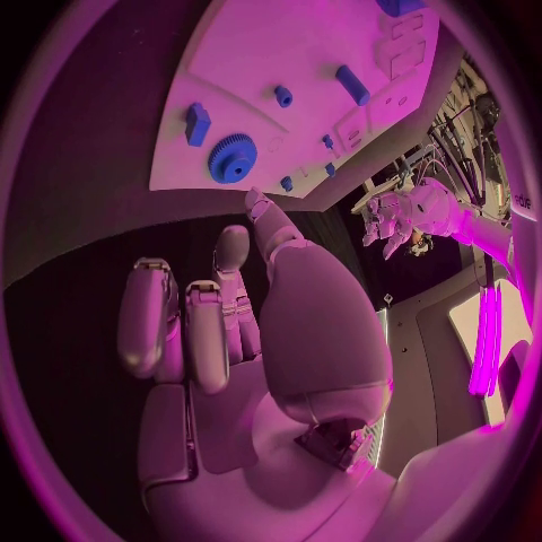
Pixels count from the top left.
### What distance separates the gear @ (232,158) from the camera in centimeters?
14.4 centimeters

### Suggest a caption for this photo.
A robotic hand reaches towards a pale board dotted with blue parts.

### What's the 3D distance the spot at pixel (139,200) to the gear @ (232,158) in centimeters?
11.8 centimeters

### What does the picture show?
A fisheye view under pinkish-purple light shows a robot hand in front of a pale board holding blue parts, with another robotic hand and some cables to the right.

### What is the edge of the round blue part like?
Ridged with small teeth

